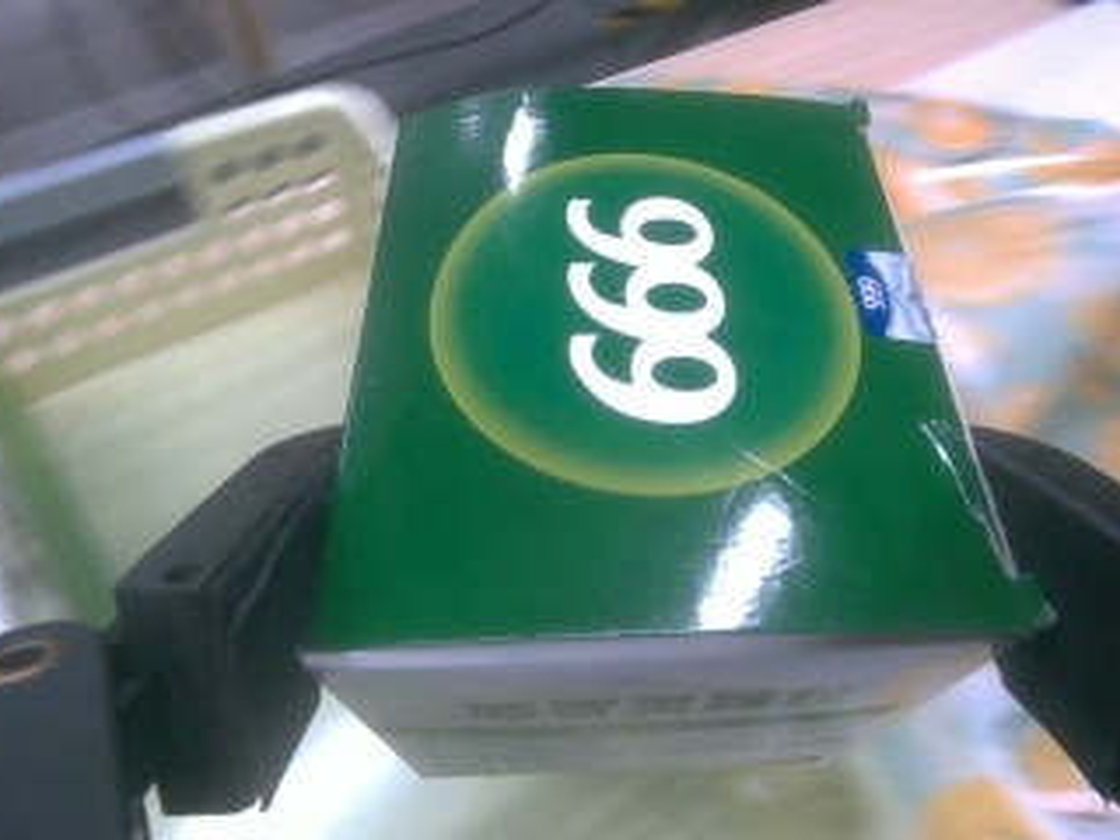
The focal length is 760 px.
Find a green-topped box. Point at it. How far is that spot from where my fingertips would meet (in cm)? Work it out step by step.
Where the fingertips would meet: at (642, 470), depth ≈ 11.4 cm
Green-topped box: at (666, 565), depth ≈ 6.8 cm
Ahead = object depth - fingertip depth = 6.8 - 11.4 = -4.6 cm
Right of the fingertips ≈ -0.2 cm
Down from the fingertips ≈ 0.5 cm
Distance = √(ahead² + right² + down²) = √((-4.6)² + (-0.2)² + 0.5²) = 4.6 cm
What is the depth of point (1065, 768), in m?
0.25
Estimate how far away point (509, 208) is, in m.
0.09
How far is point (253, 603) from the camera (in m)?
0.07
